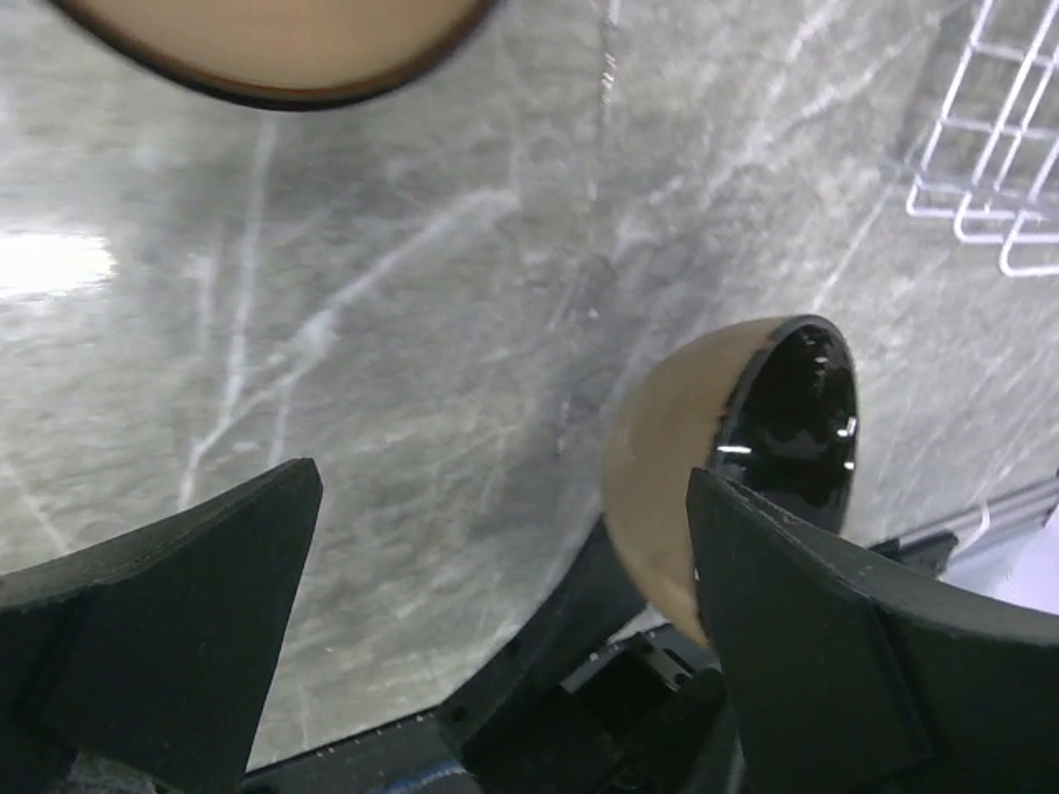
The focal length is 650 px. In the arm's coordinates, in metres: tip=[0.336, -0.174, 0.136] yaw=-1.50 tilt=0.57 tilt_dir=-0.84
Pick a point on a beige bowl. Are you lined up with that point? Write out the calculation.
Beige bowl: at (755, 368)
Spot straight below the gripper: (366, 296)
Error right in the image ≈ 0.076 m
Error up in the image ≈ 0.011 m (measured parallel to the ground, though from here the point appears below the landing spot)
Image right, in the arm's axes = (cos(yaw), sin(yaw)) = (cos(-1.50), sin(-1.50)) = (0.071, -0.997)
Image up, in the arm's axes = (-sin(yaw), cos(yaw)) = (0.997, 0.071)
Move = error right · image right + error up · image up = 0.076 · (0.071, -0.997) + 0.011 · (0.997, 0.071) = (0.016, -0.075) m
New position = tip + move = (0.336, -0.174) + (0.016, -0.075) = (0.352, -0.249) m
Length of the move = √(0.016² + (-0.075)²) = 0.077 m
Lined up (within 0.02 m)? 0.077 ≥ 0.02, so no
